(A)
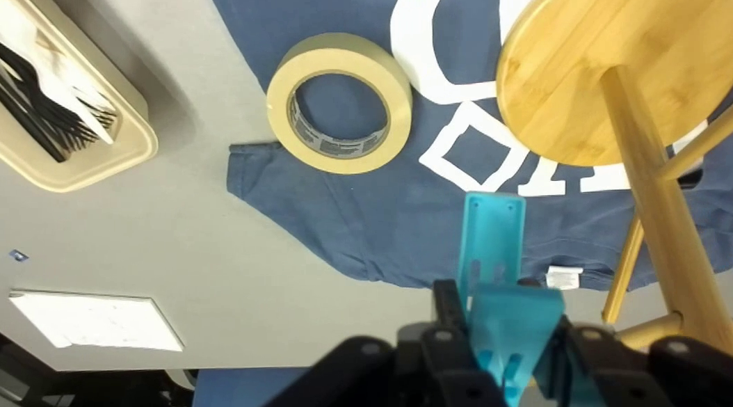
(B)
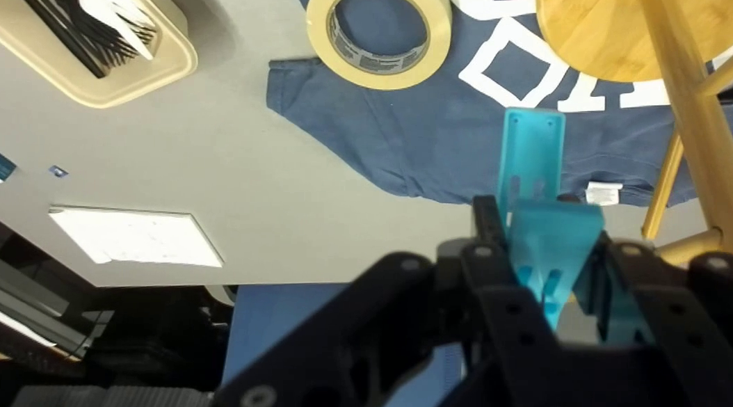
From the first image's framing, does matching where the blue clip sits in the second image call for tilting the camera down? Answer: Yes
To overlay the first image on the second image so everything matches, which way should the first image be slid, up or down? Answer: Up
